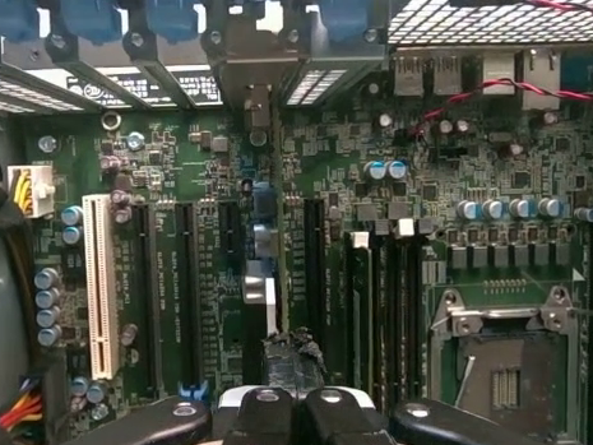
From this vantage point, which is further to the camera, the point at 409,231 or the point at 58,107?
the point at 409,231

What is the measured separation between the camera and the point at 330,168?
244 millimetres

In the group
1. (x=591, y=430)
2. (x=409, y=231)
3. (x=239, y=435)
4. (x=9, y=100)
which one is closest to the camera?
(x=239, y=435)

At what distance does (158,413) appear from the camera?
10.0cm

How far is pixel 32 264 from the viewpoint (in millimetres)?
233

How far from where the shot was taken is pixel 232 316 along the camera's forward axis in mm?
246

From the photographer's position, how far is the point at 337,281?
0.816 feet

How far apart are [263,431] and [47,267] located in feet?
0.593

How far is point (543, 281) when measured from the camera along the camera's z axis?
260mm

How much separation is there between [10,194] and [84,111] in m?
0.051

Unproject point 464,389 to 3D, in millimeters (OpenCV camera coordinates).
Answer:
(84, 83, 259)

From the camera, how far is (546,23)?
0.591 ft

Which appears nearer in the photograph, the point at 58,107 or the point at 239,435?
the point at 239,435

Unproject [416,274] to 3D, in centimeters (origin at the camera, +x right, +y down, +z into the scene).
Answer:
(5.8, 2.5, 25.0)

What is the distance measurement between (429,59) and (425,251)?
0.091 meters

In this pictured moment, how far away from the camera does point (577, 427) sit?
268mm

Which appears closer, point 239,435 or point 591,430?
point 239,435

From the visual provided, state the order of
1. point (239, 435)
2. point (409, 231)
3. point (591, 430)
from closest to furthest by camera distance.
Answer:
point (239, 435), point (409, 231), point (591, 430)

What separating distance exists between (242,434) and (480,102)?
0.203 m

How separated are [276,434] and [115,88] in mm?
133

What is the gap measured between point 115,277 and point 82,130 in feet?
0.236

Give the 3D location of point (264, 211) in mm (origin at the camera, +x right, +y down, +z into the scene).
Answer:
(-12, -4, 185)

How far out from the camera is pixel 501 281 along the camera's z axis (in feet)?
0.844
